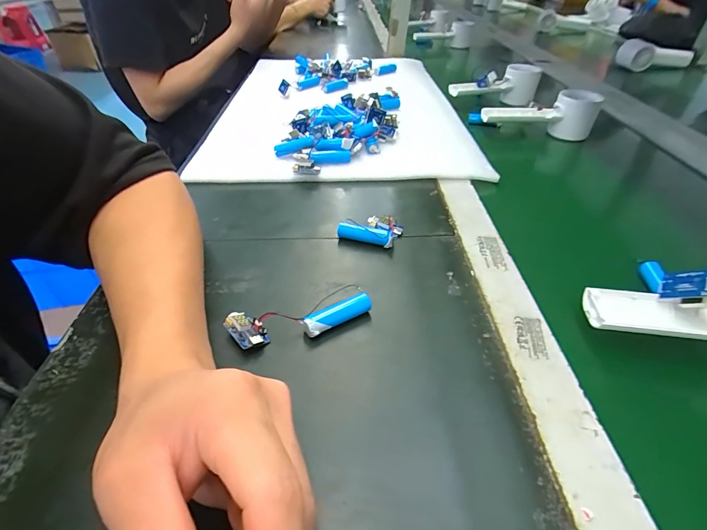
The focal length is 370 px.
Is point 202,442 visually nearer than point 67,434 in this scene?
Yes

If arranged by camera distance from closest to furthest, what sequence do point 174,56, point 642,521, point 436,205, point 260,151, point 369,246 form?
point 642,521, point 369,246, point 436,205, point 174,56, point 260,151

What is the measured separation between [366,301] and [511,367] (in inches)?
4.11

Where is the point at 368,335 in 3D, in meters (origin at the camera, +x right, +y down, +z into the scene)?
(0.011, 0.050, 0.265)

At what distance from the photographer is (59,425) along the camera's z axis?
214 millimetres

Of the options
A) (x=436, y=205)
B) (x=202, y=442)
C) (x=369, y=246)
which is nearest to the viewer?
(x=202, y=442)

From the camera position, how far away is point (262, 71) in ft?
2.82

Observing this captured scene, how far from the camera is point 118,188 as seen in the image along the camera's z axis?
27.6 centimetres

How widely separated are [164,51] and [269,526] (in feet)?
3.08

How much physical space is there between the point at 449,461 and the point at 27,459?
225 millimetres

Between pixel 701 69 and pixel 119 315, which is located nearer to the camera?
pixel 119 315

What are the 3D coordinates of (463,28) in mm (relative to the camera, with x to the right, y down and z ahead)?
(298, -642, 1015)

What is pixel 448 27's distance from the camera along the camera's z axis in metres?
1.07

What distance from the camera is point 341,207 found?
0.42 m

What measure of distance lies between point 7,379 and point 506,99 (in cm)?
76.1

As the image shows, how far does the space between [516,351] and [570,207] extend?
0.46 meters

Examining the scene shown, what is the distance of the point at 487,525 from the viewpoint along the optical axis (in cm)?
17.4

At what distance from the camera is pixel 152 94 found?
0.81 m

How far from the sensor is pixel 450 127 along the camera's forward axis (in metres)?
0.57

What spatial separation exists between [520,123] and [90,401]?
1.971 feet

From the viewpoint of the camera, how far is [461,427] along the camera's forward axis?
214 mm

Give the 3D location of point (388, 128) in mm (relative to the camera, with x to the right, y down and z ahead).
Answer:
(47, -181, 496)

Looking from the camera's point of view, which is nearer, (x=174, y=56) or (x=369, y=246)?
(x=369, y=246)
